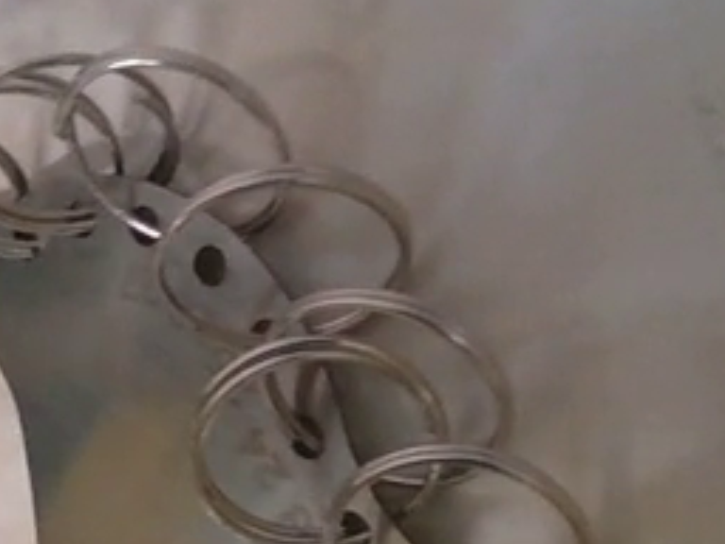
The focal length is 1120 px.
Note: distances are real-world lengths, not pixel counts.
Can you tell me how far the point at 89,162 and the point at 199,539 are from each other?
0.141 ft

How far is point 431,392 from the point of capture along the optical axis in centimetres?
10.1

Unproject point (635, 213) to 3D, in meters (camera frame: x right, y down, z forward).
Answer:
(0.022, -0.005, 0.092)

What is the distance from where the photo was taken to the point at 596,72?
92 mm

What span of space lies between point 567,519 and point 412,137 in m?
0.036

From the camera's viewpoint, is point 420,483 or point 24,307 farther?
point 24,307

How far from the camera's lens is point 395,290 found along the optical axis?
10.3cm

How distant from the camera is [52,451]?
130mm

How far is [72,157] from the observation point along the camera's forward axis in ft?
0.397

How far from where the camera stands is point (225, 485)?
11.7 cm

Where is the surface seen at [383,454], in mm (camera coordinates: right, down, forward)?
(2, 17, 106)

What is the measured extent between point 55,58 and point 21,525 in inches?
2.27

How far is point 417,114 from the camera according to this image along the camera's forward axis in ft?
0.329

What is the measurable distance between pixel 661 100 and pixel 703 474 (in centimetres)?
3.0

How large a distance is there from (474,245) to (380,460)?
0.022 metres

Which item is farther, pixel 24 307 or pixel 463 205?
pixel 24 307

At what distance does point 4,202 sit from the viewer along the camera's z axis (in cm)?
12.7

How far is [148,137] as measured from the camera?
0.116m

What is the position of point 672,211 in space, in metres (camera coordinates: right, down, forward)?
(0.024, -0.005, 0.091)
